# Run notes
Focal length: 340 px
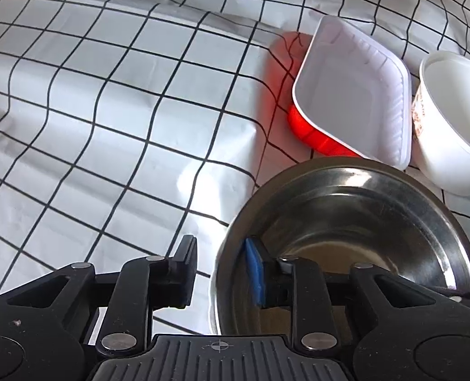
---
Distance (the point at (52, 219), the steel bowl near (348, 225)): 8.0 inches
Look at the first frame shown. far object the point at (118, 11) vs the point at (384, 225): the point at (118, 11)
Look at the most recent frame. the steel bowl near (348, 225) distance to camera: 8.2 inches
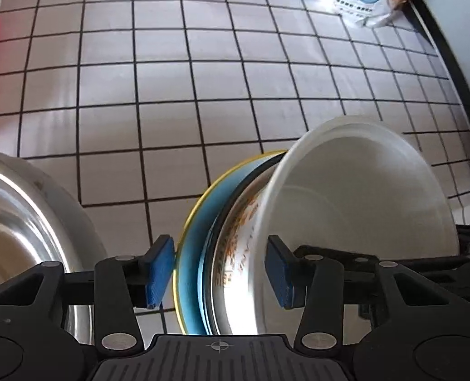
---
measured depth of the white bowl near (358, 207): 7.5 inches
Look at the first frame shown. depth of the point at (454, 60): 11.3 inches
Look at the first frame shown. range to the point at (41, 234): 8.3 inches
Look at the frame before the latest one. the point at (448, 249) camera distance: 7.3 inches
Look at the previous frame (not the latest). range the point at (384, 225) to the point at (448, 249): 1.9 inches
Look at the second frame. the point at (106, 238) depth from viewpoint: 8.8 inches
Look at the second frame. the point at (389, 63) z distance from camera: 14.0 inches
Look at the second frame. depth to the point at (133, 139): 9.7 inches
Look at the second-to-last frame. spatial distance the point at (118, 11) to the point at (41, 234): 8.4 inches
